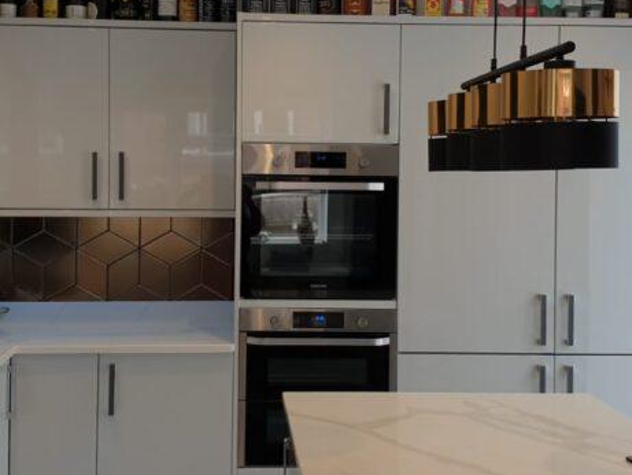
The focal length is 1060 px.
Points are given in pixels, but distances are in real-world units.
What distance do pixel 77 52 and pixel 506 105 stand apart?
2723 mm

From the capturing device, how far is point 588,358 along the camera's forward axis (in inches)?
163

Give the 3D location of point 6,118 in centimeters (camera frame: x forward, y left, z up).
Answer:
(415, 123, 47)

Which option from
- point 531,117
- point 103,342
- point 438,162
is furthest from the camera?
point 103,342

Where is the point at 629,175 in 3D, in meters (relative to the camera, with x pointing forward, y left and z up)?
(4.10, -1.20, 0.24)

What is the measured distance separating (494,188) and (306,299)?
32.8 inches

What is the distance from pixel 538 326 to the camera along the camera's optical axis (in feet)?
13.5

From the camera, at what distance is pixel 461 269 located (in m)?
4.09

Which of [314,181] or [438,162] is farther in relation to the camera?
[314,181]

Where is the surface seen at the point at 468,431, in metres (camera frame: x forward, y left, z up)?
(2.60, -0.37, -0.47)

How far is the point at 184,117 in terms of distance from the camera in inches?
166

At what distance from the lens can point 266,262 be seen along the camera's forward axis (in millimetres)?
4088

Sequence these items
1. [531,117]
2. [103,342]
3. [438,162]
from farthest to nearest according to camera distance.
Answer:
[103,342]
[438,162]
[531,117]

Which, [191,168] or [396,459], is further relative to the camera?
[191,168]

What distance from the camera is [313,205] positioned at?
13.4ft

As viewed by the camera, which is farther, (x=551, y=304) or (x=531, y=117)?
(x=551, y=304)

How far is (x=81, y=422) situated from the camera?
13.1ft

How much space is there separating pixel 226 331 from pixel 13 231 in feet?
3.52

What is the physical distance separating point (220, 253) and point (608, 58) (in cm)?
179

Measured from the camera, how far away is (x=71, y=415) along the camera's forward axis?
398cm

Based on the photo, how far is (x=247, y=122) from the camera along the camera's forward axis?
158 inches

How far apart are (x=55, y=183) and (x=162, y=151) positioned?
0.45 m

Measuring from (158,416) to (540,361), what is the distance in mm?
1485
